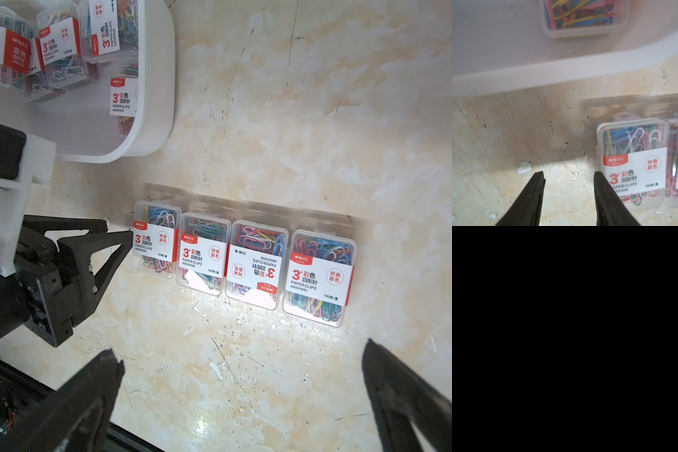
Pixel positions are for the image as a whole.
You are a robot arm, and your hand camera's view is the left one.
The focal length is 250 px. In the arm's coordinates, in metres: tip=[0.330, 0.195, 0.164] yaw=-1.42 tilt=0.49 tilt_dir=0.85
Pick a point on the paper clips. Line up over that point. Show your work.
Paper clips: pixel (4, 50)
Going straight down, the gripper lands at: (291, 268)
Gap right in the picture ≈ -0.284 m
Gap up in the picture ≈ 0.191 m
Picture right, in the arm's axes = (cos(yaw), sin(yaw)) = (cos(-1.42), sin(-1.42)) = (0.150, -0.989)
Picture up, in the arm's axes = (-sin(yaw), cos(yaw)) = (0.989, 0.150)
Move = gap right × picture right + gap up × picture up = -0.284 × (0.150, -0.989) + 0.191 × (0.989, 0.150) = (0.146, 0.310) m
Goal = tip + move = (0.330, 0.195) + (0.146, 0.310) = (0.476, 0.505) m
Distance to move = √(0.146² + 0.310²) = 0.343 m
Already lined up (within 0.02 m)? 0.343 ≥ 0.02, so no
